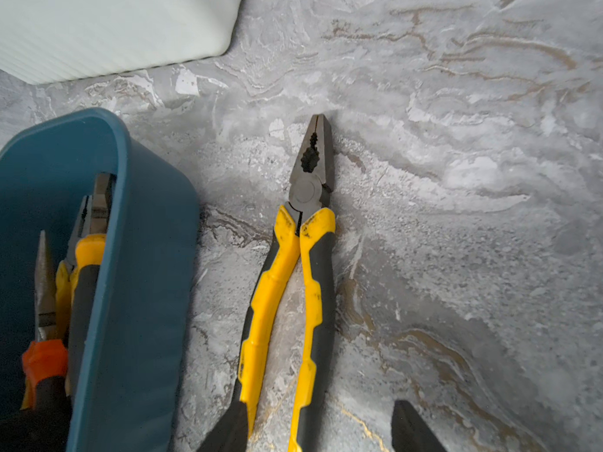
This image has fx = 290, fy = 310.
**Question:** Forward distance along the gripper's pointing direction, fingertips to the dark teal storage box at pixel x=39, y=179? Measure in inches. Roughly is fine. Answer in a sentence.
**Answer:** In the gripper's forward direction, the gap from the tips to the dark teal storage box at pixel x=39, y=179 measures 6 inches.

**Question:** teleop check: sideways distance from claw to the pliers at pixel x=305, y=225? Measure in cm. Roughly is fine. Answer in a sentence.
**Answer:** Measured left/right from the fingertips, the pliers at pixel x=305, y=225 sits 1 centimeter to the left.

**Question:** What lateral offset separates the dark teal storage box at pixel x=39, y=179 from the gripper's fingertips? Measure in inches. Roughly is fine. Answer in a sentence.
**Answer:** The left-right offset of the dark teal storage box at pixel x=39, y=179 with respect to the end effector is 9 inches to the left.

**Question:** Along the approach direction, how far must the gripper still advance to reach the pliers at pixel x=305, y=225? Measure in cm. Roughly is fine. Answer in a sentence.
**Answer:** The remaining forward travel before the fingers are even with the pliers at pixel x=305, y=225 is 8 centimeters.

